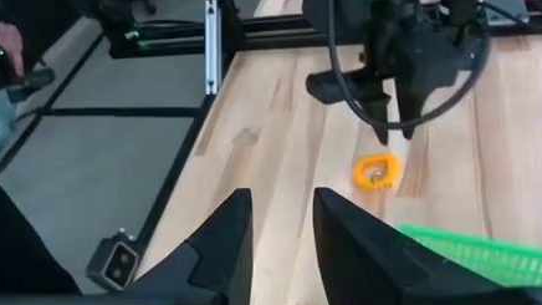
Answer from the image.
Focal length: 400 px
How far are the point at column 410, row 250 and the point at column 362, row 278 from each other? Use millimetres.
10 millimetres
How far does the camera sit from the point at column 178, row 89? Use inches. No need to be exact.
84 inches
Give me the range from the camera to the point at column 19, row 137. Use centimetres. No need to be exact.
220 centimetres
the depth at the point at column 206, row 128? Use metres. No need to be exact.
0.61 metres
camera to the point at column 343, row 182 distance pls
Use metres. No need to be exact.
0.49 metres
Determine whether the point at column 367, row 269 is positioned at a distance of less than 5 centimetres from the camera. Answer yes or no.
no
